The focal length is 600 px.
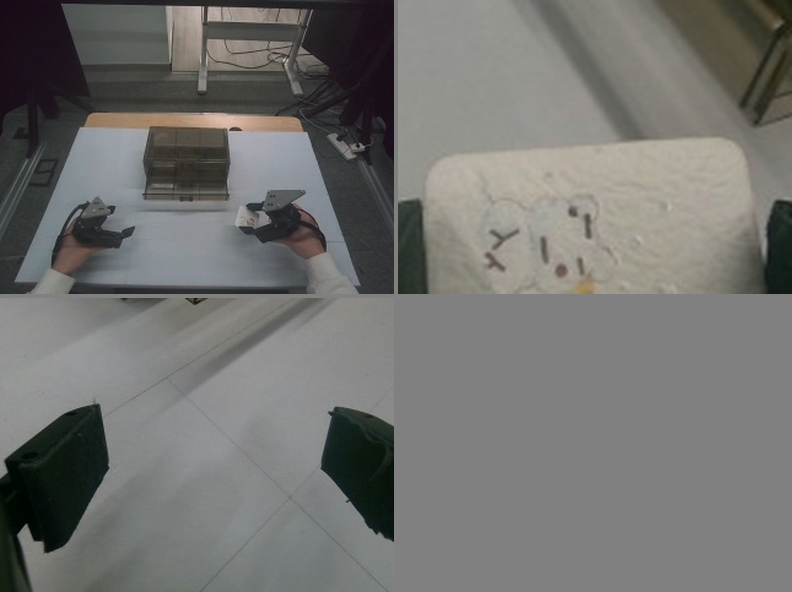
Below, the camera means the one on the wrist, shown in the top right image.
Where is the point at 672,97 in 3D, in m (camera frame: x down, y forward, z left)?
(-0.017, 0.218, -0.027)

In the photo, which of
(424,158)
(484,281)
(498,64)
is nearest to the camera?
(484,281)

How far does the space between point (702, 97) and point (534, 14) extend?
73 mm

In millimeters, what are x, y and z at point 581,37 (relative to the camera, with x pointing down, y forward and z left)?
(-41, 233, 6)

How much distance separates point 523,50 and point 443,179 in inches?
5.57

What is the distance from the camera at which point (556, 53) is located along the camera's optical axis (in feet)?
0.744

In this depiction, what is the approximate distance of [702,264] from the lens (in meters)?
0.091

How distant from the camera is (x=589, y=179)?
92 mm

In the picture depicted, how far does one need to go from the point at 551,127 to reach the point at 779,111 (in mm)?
75

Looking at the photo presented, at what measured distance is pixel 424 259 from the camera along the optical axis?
0.289ft

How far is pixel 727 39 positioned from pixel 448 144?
9.3 centimetres

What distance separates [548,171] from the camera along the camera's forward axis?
0.302ft

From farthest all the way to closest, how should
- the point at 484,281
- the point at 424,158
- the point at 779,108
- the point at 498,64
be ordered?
the point at 498,64 > the point at 424,158 > the point at 779,108 > the point at 484,281

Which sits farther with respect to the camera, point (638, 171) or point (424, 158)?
point (424, 158)

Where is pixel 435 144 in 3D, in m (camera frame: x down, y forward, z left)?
(-0.001, 0.197, 0.053)

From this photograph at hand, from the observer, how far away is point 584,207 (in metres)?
0.091

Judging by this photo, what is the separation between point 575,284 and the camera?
8.7cm

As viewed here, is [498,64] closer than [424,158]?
No

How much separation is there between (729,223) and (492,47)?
153 mm

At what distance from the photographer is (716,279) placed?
90 millimetres

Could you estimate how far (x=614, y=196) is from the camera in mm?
92

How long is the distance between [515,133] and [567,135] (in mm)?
18

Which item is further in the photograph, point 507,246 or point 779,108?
point 779,108
